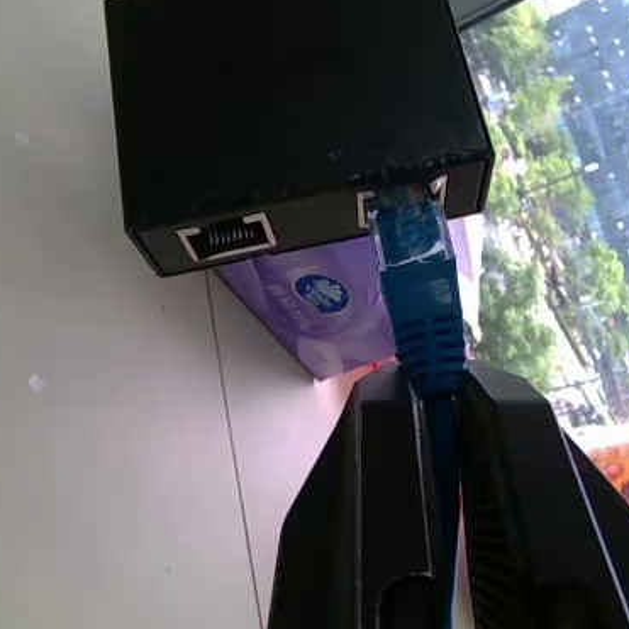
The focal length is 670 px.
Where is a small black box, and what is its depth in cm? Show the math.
Location: (280, 90)
Edges: (118, 139), (467, 68)
Size in pixels = sqrt((467 - 118)^2 + (139 - 68)^2) = 356 px
True size ≈ 5.5 cm
Distance from the camera = focal length * true size / size in pixels = 670 * 5.5 / 356 = 10.4 cm
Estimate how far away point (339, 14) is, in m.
0.108
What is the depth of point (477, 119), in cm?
10.0
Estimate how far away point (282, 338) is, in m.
0.373
